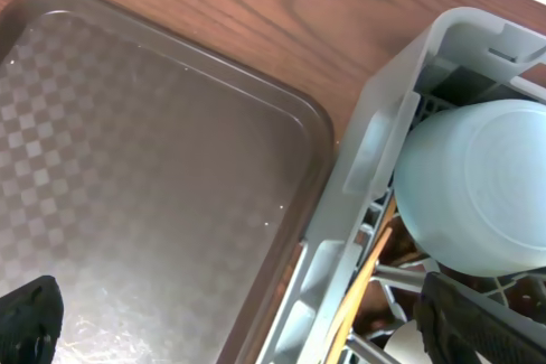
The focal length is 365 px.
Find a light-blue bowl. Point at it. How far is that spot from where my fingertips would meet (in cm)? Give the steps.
Where the fingertips would meet: at (232, 307), depth ≈ 9.5 cm
Light-blue bowl: at (499, 187), depth ≈ 20.6 cm
Forward = object depth - fingertip depth = 20.6 - 9.5 = 11.1 cm
Right of the fingertips ≈ 15.3 cm
Down from the fingertips ≈ -2.7 cm
Straight-line distance = √(forward² + right² + down²) = √(11.1² + 15.3² + (-2.7)²) = 19.1 cm
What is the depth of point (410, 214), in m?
0.234
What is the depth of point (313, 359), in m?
0.182
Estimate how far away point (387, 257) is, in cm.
28.5
